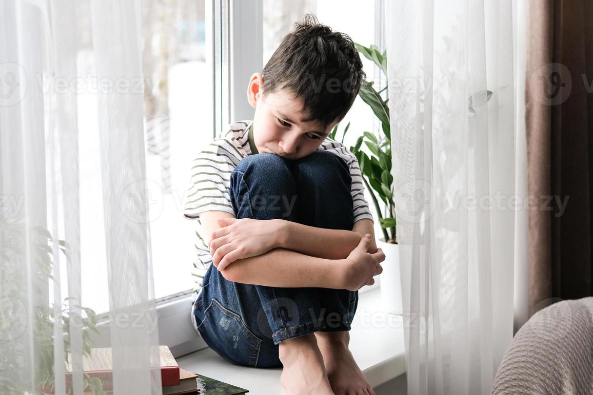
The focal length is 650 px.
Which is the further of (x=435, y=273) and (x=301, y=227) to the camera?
(x=435, y=273)

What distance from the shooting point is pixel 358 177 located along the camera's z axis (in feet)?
4.27

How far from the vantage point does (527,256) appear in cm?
167

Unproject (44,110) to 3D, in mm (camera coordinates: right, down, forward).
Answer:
(-280, -96, 736)

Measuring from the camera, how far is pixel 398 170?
1.24m

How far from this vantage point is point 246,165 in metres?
1.10

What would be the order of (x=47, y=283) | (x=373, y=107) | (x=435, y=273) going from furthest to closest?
1. (x=373, y=107)
2. (x=435, y=273)
3. (x=47, y=283)

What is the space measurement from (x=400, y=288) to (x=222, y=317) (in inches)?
21.0

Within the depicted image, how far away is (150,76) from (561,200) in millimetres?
1230

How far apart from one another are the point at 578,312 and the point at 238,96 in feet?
2.70

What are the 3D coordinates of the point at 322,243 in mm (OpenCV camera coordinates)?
(44, 77, 1090)

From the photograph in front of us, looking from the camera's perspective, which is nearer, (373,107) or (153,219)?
(153,219)

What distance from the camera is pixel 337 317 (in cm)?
114

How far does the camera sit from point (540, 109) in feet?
5.30

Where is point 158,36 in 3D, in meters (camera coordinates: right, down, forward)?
(-0.23, -0.27, 1.12)

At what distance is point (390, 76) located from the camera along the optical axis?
123cm

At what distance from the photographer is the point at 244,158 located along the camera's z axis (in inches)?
44.5

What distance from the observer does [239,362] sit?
4.01 ft

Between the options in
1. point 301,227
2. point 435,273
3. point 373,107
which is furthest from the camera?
point 373,107

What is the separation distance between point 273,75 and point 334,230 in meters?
0.29

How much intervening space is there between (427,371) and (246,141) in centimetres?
57

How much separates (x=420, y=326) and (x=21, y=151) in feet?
2.70
